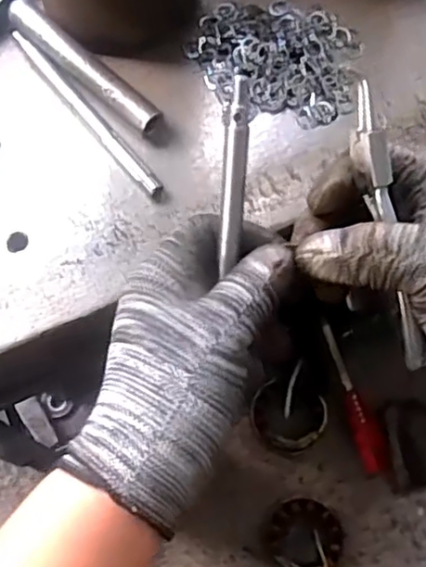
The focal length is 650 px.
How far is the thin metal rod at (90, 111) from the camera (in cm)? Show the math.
Edge pixels: (12, 33), (160, 196)
True span ~ 15.0 cm
Span in the image = sqrt((160 - 12)**2 + (196 - 33)**2) = 220 px
Distance = focal length * true span / span in the image = 650 * 15.0 / 220 = 44.3 cm
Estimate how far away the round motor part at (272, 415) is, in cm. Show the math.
Edge pixels: (250, 416), (327, 416)
True span ~ 9.2 cm
Span in the image = 327 - 250 = 77 px
Distance = focal length * true span / span in the image = 650 * 9.2 / 77 = 77.7 cm
